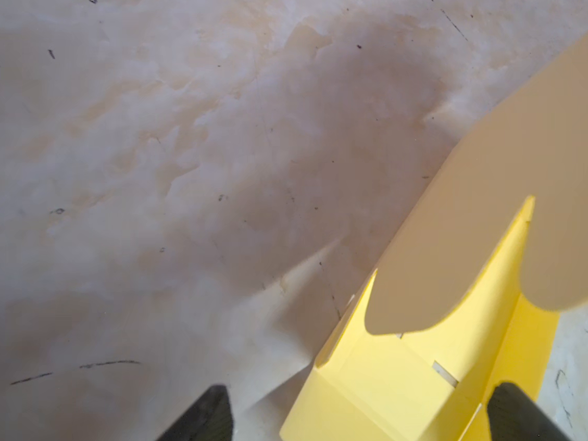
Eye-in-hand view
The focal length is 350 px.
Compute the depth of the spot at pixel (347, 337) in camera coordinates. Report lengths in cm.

20.1 centimeters

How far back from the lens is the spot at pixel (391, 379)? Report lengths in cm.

20.2 centimeters

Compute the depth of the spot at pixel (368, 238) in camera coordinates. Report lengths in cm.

23.2 centimeters

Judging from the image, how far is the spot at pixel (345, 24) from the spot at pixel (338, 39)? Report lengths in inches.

0.8 inches

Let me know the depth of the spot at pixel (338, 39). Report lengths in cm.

29.0 centimeters

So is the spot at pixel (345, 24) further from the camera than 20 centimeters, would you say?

Yep

